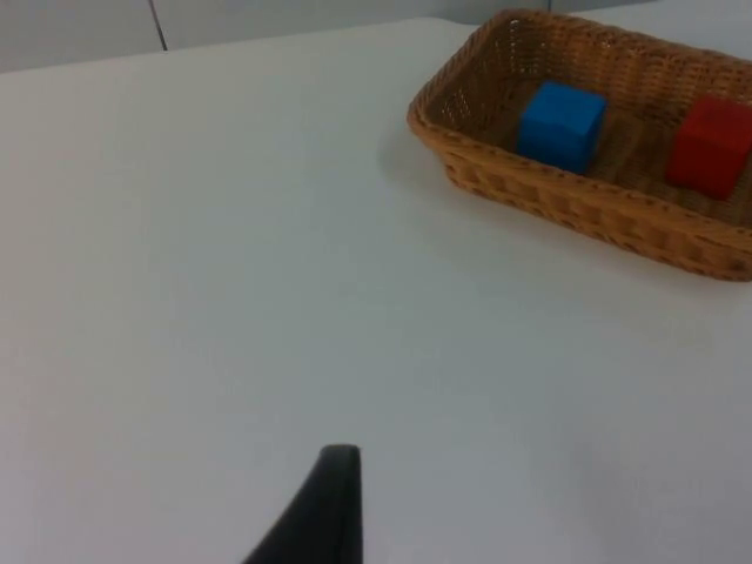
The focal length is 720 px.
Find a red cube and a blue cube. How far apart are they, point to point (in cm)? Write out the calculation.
Red cube: pixel (711, 149), depth ≈ 51.2 cm
Blue cube: pixel (562, 120), depth ≈ 52.8 cm
Difference in the image plane ≈ 10.4 cm
Depth difference = 52.8 - 51.2 = 1.6 cm
Total distance = √(difference in the image plane² + depth difference²) = √(10.4² + 1.6²) = 10.5 cm
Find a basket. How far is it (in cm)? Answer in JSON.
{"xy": [465, 112], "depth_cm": 59.4}
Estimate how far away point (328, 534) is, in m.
0.09
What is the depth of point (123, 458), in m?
0.43
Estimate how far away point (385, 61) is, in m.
0.69
